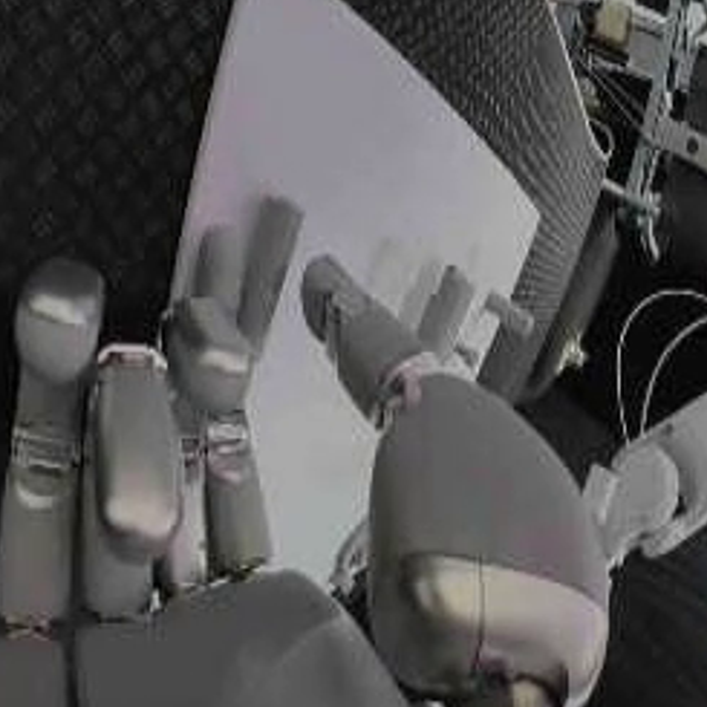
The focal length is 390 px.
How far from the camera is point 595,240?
135.9 centimetres

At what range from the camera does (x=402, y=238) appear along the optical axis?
209 millimetres

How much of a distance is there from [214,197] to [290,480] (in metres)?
0.149

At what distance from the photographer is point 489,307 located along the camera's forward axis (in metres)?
0.334

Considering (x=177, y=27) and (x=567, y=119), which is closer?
(x=177, y=27)

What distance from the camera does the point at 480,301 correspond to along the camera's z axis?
34.6cm

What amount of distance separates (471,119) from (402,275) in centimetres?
9.2

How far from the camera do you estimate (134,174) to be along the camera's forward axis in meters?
0.098

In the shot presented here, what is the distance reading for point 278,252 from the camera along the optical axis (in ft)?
0.408

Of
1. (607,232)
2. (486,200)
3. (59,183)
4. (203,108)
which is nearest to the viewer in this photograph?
(59,183)

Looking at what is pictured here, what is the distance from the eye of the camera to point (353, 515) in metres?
0.338

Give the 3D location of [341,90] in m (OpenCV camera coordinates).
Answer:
(-0.002, -0.082, 0.140)

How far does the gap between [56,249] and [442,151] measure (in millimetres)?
193

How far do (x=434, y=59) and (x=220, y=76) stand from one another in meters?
0.120

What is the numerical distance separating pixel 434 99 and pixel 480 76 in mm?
54

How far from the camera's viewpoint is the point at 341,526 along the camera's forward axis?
0.330 metres

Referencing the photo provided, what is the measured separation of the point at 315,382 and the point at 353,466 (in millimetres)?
103

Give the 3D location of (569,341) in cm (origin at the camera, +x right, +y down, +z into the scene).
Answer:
(95.2, -3.9, 159.1)

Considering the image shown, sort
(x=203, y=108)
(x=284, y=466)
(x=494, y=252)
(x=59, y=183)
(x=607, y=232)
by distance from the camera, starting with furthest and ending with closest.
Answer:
(x=607, y=232)
(x=494, y=252)
(x=284, y=466)
(x=203, y=108)
(x=59, y=183)

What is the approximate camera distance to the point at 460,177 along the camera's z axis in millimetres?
232

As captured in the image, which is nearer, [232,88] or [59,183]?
[59,183]

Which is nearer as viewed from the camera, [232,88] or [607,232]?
[232,88]

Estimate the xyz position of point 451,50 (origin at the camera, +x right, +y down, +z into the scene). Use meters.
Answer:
(0.057, -0.127, 0.182)
